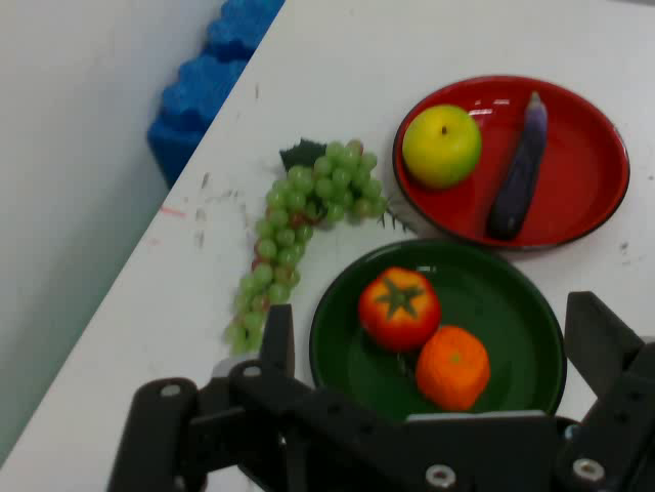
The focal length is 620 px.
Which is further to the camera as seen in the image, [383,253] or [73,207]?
[73,207]

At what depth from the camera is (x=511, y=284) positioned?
571 millimetres

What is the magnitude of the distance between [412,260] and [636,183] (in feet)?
0.869

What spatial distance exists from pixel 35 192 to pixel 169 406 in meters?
0.647

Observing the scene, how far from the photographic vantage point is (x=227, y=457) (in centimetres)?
13.1

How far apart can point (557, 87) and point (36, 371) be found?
0.693m

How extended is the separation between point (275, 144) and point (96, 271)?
30.2 cm

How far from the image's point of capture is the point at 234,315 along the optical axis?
609 millimetres

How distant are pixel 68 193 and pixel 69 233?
50 mm

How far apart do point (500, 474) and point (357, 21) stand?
82.7cm

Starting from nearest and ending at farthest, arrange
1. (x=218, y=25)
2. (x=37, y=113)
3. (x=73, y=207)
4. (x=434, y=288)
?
(x=434, y=288)
(x=37, y=113)
(x=73, y=207)
(x=218, y=25)

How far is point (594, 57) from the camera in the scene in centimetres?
77.9

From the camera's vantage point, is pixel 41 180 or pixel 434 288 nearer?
pixel 434 288

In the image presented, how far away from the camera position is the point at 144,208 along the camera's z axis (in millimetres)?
902

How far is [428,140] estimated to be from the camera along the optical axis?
628 mm

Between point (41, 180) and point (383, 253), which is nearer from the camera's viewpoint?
point (383, 253)

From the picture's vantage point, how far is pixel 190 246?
659 mm

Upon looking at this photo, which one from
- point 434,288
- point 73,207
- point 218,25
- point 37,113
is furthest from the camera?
point 218,25

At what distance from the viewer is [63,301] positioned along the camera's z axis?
773 millimetres

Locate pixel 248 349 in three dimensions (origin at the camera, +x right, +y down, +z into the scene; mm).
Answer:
(-74, 96, 573)

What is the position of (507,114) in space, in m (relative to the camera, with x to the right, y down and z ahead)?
(0.207, -0.152, 0.721)

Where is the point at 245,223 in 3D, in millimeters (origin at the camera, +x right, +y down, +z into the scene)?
(-90, -23, 670)

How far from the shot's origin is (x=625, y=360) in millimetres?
144
